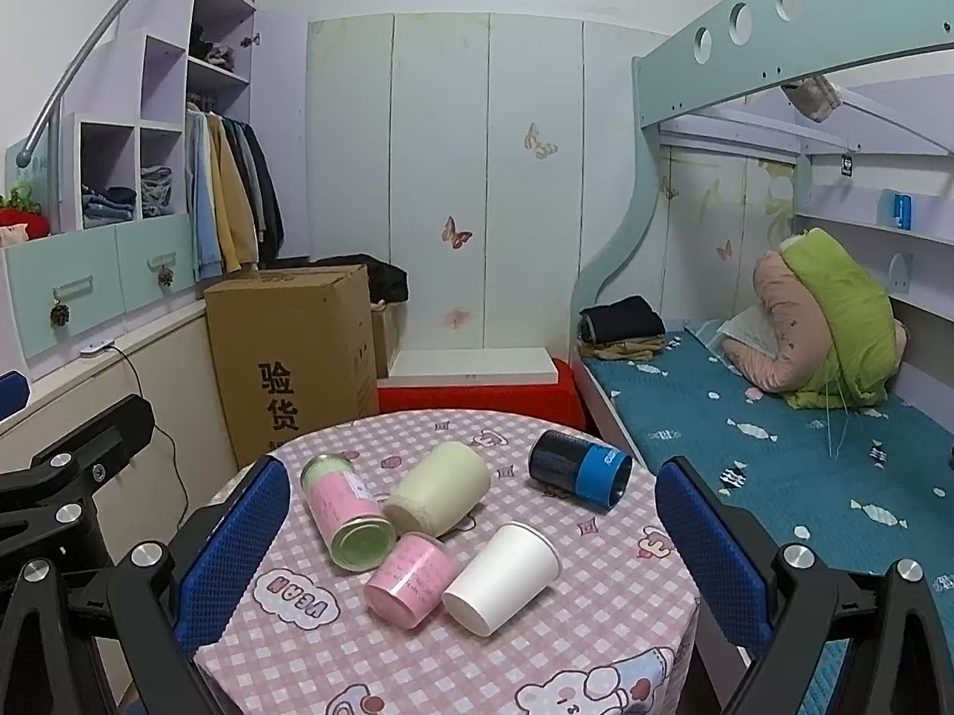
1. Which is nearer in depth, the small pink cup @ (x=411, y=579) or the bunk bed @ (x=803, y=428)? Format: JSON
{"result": "small pink cup"}
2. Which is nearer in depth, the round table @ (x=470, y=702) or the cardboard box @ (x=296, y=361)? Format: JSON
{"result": "round table"}
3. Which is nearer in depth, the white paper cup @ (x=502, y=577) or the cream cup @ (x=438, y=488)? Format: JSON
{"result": "white paper cup"}
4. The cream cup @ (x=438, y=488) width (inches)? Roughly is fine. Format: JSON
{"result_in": 3}
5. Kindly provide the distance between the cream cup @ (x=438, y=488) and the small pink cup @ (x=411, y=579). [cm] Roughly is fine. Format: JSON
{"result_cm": 12}
